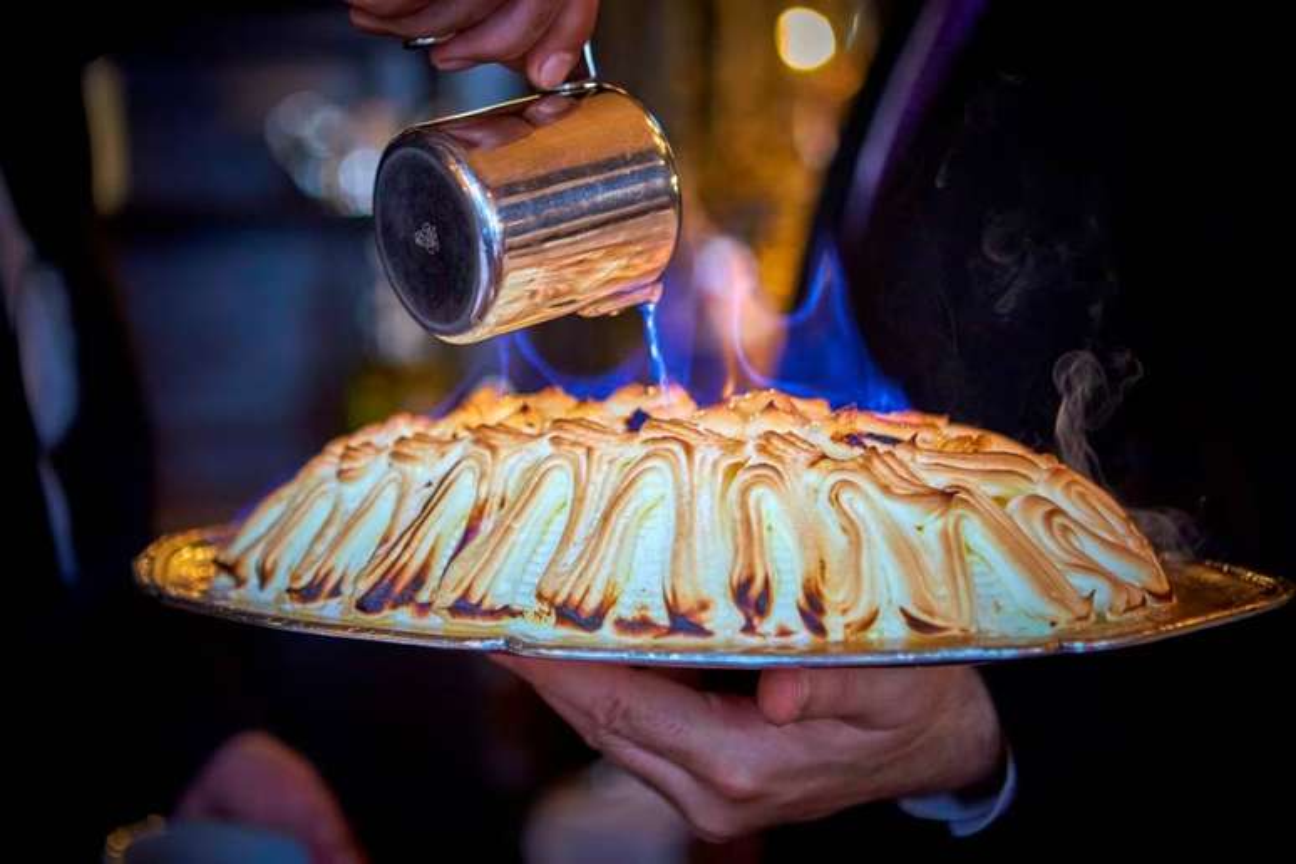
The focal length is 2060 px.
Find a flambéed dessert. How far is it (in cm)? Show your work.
Location: (694, 526)
Opposite edges: (252, 519), (1149, 546)
Apparent size = sqrt((1149 - 252)^2 + (546 - 519)^2) = 897 px
Physical size: about 30.0 cm
Depth = focal length * physical size / apparent size = 2060 * 30.0 / 897 = 68.9 cm
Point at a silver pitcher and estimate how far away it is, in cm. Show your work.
Location: (528, 213)
Opposite edges: (380, 250), (675, 173)
Apparent size = sqrt((675 - 380)^2 + (250 - 173)^2) = 305 px
Physical size: about 10.3 cm
Depth = focal length * physical size / apparent size = 2060 * 10.3 / 305 = 69.6 cm
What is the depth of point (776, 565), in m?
0.667
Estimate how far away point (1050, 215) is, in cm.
89.7
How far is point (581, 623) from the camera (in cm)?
65.5
